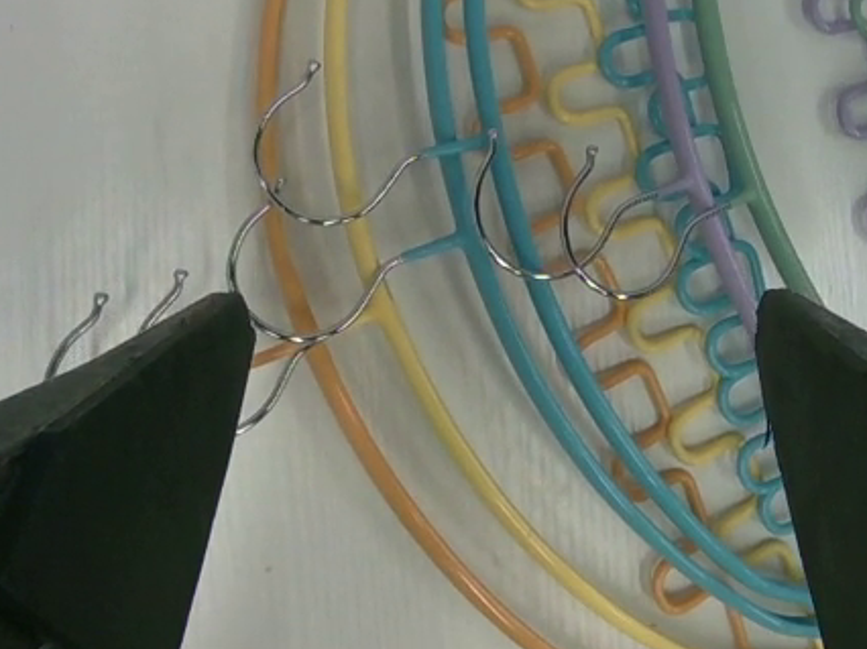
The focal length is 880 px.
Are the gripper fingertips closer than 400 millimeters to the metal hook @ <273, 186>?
Yes.
